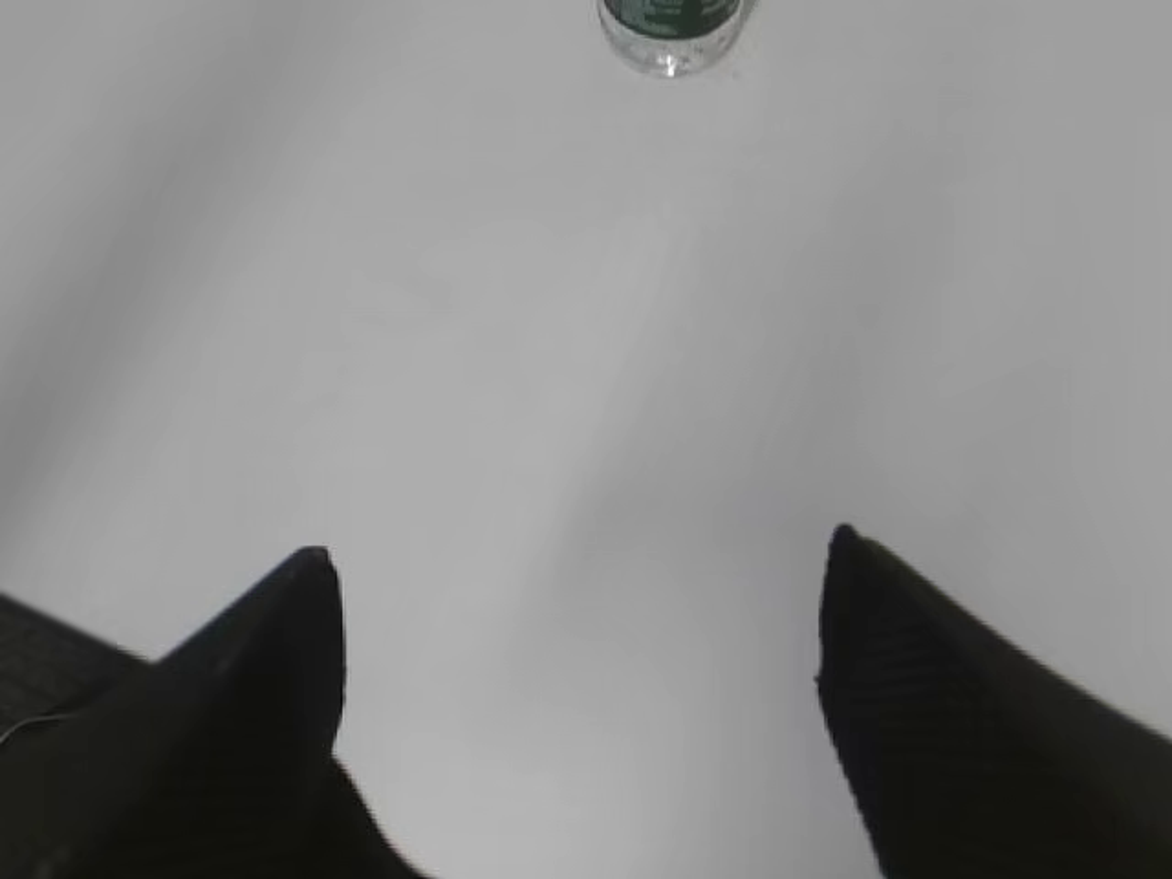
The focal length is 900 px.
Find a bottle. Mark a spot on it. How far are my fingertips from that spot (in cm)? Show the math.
Where the fingertips would meet: at (581, 595), depth ≈ 12.1 cm
Bottle: at (672, 37), depth ≈ 36.7 cm
Ahead = object depth - fingertip depth = 36.7 - 12.1 = 24.6 cm
Right of the fingertips ≈ 3.5 cm
Down from the fingertips ≈ -17.5 cm
Straight-line distance = √(ahead² + right² + down²) = √(24.6² + 3.5² + (-17.5)²) = 30.4 cm
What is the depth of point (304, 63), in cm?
39.7
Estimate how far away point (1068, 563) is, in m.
0.332
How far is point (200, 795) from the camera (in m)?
0.079
